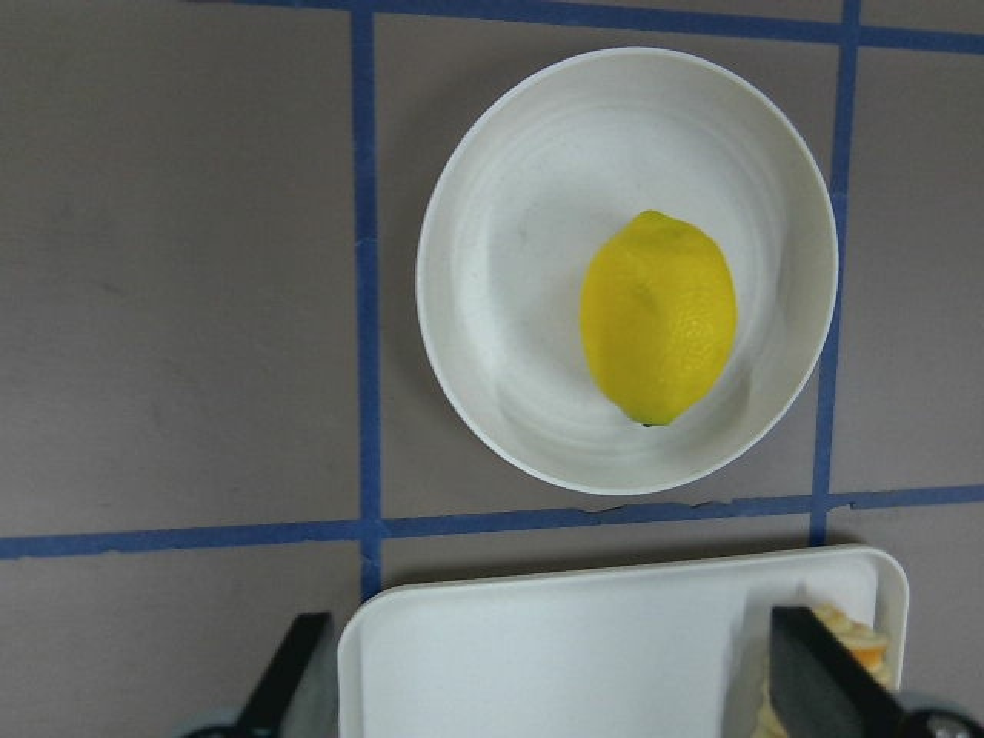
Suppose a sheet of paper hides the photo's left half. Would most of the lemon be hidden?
no

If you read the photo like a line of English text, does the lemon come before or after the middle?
after

